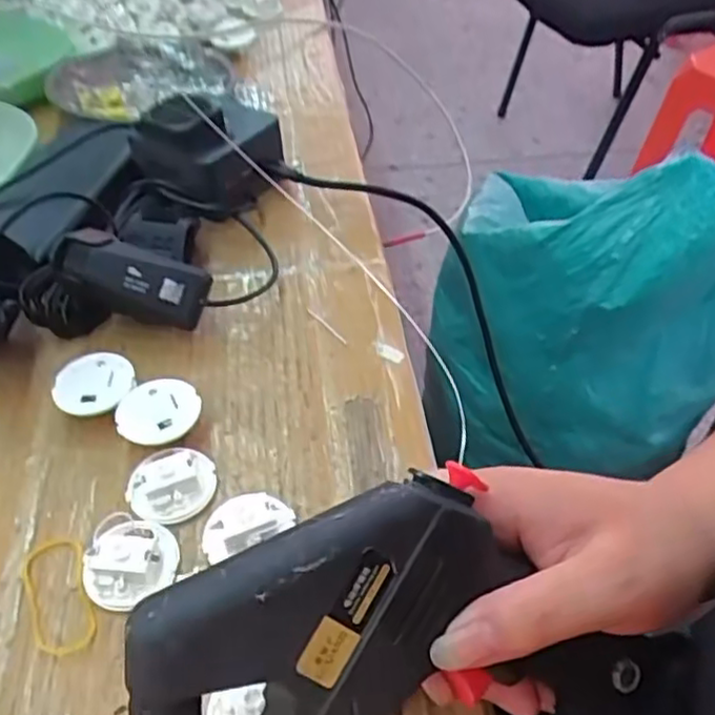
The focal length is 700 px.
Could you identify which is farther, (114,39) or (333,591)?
(114,39)

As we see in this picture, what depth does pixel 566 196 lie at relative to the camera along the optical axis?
0.873 metres

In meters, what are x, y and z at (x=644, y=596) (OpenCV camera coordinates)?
(0.088, 0.074, 0.217)

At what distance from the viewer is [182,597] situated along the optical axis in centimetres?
19.1

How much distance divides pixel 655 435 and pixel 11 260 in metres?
0.647

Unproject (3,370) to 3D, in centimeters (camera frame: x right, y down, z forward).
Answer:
(-19.0, 0.7, 37.8)

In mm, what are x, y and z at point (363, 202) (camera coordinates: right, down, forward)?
(4, -101, 457)

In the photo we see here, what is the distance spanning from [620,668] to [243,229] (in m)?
0.316

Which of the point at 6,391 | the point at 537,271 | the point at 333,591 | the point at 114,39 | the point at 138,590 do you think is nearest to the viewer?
the point at 333,591

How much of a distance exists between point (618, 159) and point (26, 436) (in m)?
1.817

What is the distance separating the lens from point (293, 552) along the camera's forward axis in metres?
0.201

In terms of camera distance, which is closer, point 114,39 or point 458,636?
point 458,636

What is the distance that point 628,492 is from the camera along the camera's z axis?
243 mm

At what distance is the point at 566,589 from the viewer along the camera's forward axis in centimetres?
21.7

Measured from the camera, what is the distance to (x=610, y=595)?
21.5cm

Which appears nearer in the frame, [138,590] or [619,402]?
[138,590]

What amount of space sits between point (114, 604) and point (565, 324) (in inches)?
20.61

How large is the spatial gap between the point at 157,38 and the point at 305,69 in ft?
0.431

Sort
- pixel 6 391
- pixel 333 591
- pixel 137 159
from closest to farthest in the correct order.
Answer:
pixel 333 591, pixel 6 391, pixel 137 159

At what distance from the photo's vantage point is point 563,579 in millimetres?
219

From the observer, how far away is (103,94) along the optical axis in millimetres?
562

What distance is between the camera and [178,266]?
1.213ft

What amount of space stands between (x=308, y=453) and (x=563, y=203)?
0.647 meters
